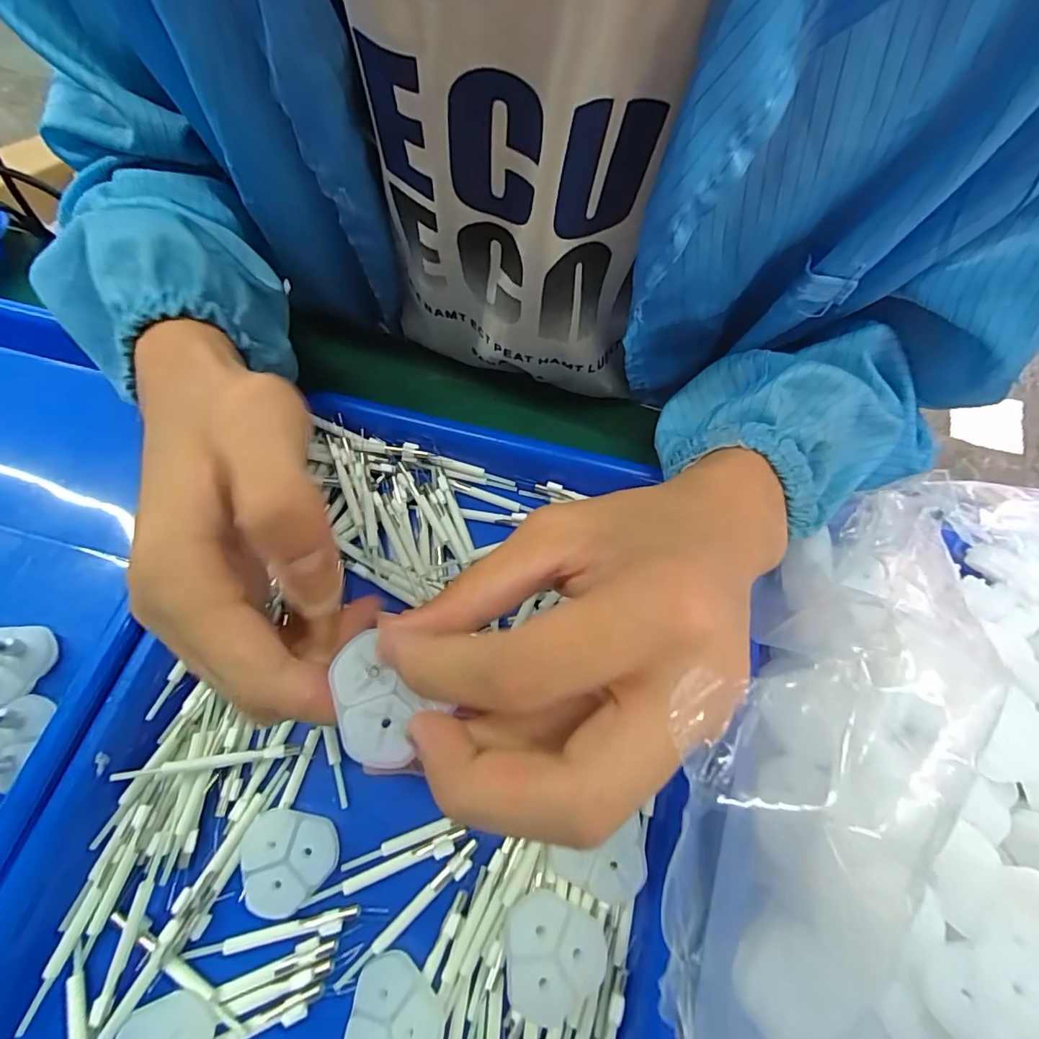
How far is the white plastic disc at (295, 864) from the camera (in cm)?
21.1
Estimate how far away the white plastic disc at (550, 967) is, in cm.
19.2
